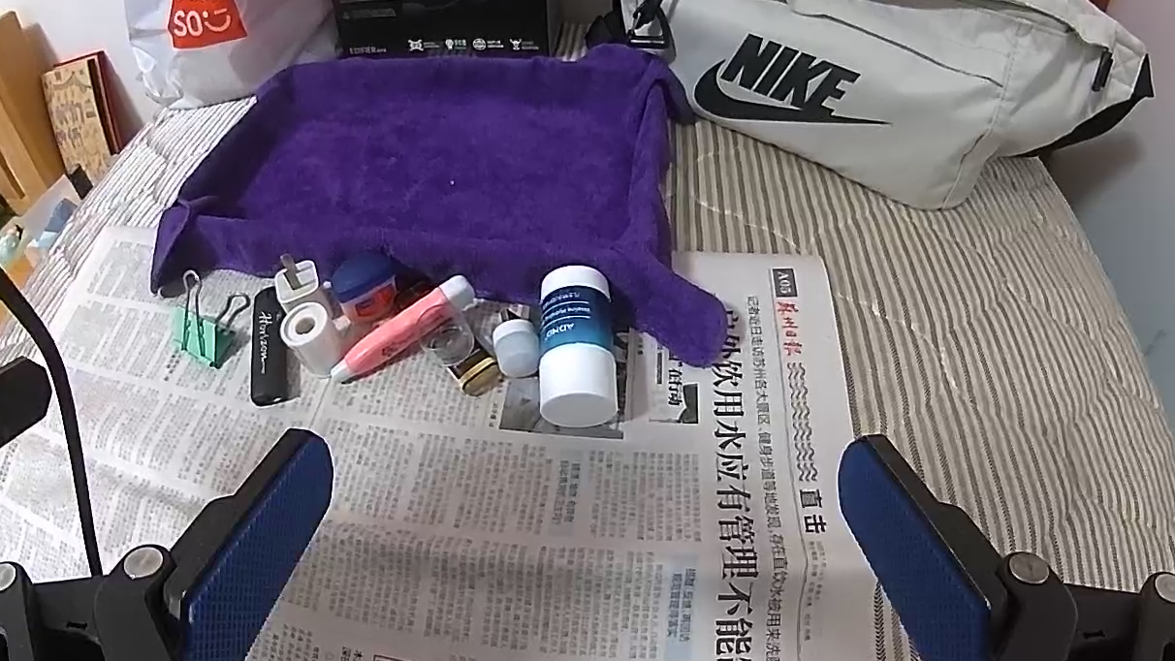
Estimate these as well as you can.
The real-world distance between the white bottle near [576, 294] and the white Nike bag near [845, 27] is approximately 25.1 centimetres.
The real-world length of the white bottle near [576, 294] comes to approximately 8.1 centimetres.
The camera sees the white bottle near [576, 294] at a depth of 29.3 centimetres.
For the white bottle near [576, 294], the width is 3.3 centimetres.
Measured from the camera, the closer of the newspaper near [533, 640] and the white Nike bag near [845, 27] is the newspaper.
